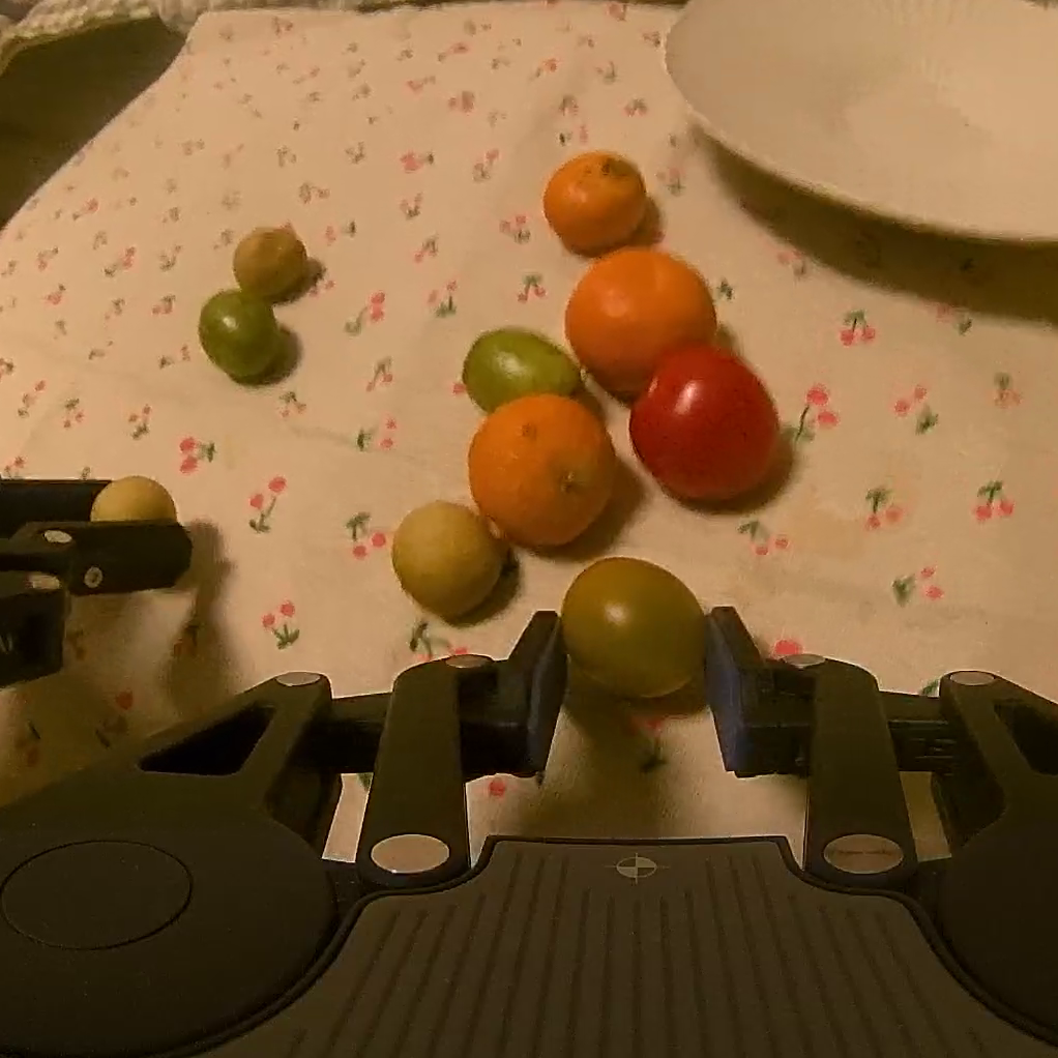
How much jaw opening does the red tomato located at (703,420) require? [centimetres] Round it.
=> 4 centimetres
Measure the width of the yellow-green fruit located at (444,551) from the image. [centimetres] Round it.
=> 3 centimetres
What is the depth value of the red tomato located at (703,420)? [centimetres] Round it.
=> 18 centimetres
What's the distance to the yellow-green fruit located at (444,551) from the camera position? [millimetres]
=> 175 millimetres
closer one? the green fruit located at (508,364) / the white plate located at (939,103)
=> the green fruit
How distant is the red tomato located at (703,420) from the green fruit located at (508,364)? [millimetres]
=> 56 millimetres
